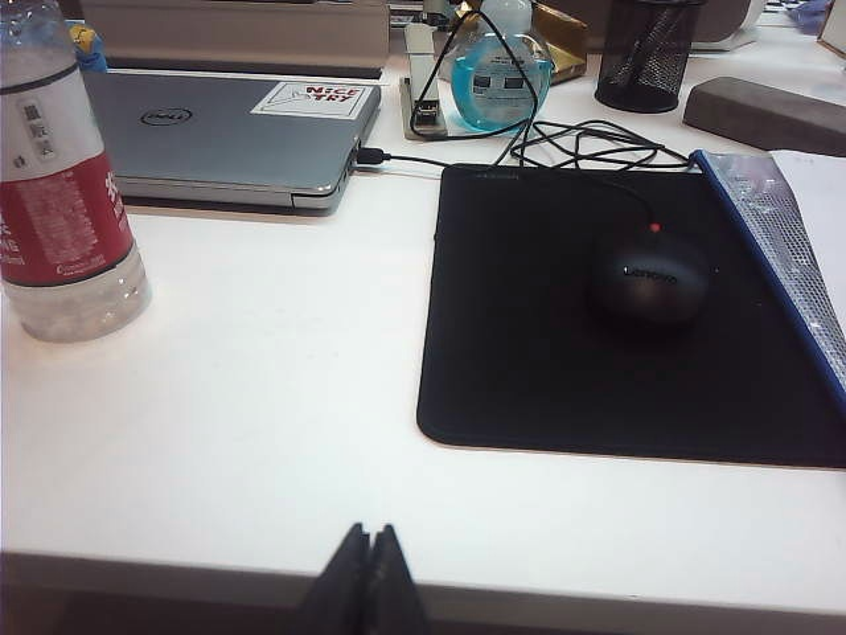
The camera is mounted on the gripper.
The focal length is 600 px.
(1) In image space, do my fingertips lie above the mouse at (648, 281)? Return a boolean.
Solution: False.
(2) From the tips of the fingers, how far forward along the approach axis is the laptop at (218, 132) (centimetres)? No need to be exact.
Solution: 41 centimetres.
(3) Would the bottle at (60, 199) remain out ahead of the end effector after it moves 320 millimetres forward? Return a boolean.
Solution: False
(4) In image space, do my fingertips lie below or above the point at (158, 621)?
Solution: Above.
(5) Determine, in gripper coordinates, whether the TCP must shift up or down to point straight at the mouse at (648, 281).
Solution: Down.
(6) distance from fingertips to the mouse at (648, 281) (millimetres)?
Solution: 245 millimetres.
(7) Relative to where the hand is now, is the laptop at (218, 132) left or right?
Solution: Left.
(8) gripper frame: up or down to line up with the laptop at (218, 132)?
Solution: Down.
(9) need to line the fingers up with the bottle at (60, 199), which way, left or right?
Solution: Left.
